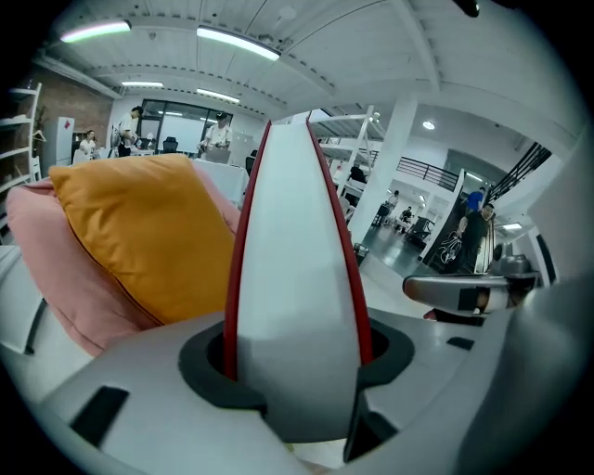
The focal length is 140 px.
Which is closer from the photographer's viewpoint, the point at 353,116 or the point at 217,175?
the point at 353,116

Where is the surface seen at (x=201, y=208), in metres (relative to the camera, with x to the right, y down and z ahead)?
(-0.241, -0.073, 0.313)

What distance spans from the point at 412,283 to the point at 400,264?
7.756 feet

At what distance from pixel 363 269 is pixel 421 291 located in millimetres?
2035

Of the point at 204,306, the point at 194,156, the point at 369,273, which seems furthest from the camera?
the point at 194,156

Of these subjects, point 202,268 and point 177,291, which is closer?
point 177,291

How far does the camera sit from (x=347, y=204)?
1.798 meters

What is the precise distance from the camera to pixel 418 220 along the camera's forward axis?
4.279 metres

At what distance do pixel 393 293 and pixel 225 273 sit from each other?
6.696ft

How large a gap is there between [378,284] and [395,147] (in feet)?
6.067

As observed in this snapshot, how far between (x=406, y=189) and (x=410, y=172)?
0.926 m

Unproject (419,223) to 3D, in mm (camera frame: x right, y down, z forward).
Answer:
(4568, -515, 4184)

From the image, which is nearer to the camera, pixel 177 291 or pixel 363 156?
pixel 177 291

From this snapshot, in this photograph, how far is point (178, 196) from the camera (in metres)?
0.251

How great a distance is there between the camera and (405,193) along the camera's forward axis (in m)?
6.015

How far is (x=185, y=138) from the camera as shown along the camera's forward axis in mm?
3447

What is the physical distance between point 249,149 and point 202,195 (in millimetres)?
5432

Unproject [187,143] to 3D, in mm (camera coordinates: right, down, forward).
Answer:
(-3837, -3295, 3608)

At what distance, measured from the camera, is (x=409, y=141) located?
5.047 metres

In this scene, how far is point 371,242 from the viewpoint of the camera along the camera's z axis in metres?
2.318

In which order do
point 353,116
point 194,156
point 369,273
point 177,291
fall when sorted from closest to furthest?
point 177,291 < point 353,116 < point 369,273 < point 194,156

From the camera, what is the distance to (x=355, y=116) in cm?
129.2

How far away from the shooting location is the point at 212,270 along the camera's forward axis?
29.3cm
